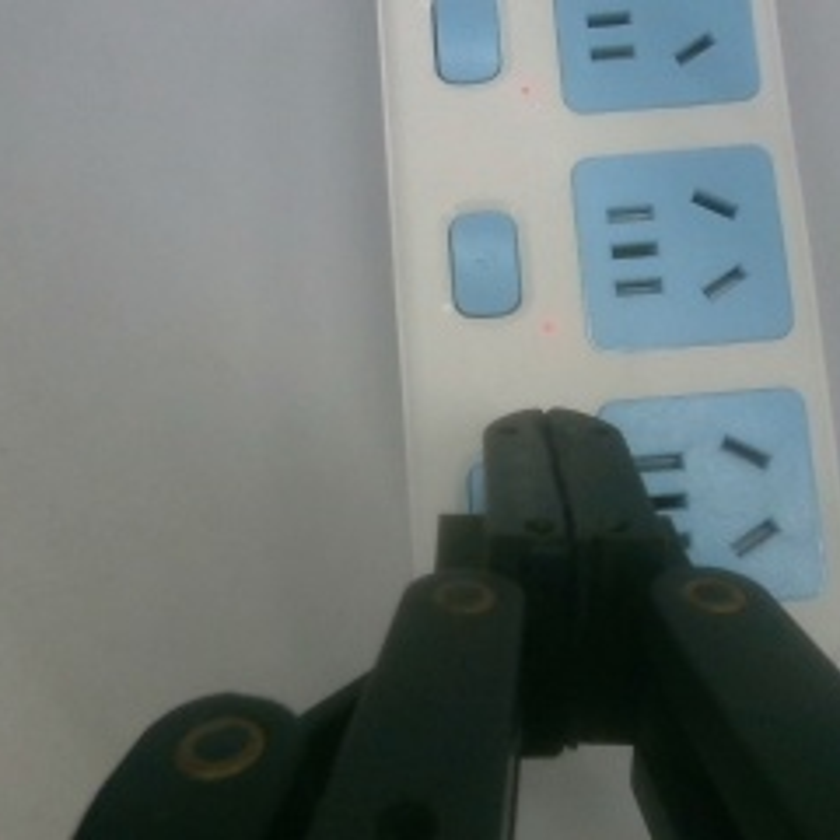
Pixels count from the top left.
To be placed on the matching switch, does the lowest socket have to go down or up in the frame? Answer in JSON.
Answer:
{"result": "up"}
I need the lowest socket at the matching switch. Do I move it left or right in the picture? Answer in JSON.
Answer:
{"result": "left"}
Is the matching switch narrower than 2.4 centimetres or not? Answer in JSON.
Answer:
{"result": true}
